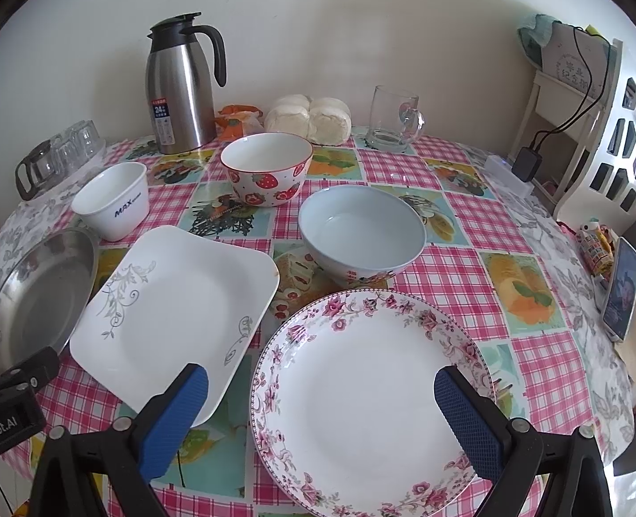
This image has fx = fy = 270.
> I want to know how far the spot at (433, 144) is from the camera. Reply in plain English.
In camera coordinates, the spot at (433, 144) has a depth of 52.1 centimeters.
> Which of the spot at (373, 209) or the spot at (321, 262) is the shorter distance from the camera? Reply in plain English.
Measured from the camera, the closer of the spot at (373, 209) and the spot at (321, 262) is the spot at (321, 262).
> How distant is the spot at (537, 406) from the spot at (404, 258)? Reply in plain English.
Measured in 3D, the distance from the spot at (404, 258) to the spot at (537, 406) is 20.4 centimeters.
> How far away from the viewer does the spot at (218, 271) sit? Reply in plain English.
The z-distance from the camera to the spot at (218, 271) is 24.2 centimeters.
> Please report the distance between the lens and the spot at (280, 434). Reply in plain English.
Looking through the camera, the spot at (280, 434) is about 15.2 centimeters away.
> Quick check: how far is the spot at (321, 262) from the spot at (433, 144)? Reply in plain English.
The Euclidean distance from the spot at (321, 262) to the spot at (433, 144) measures 46.7 centimeters.
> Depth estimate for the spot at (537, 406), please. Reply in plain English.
The spot at (537, 406) sits 16.9 centimeters from the camera.
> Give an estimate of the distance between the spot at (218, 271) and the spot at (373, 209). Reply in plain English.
The direct distance between the spot at (218, 271) and the spot at (373, 209) works out to 16.5 centimeters.
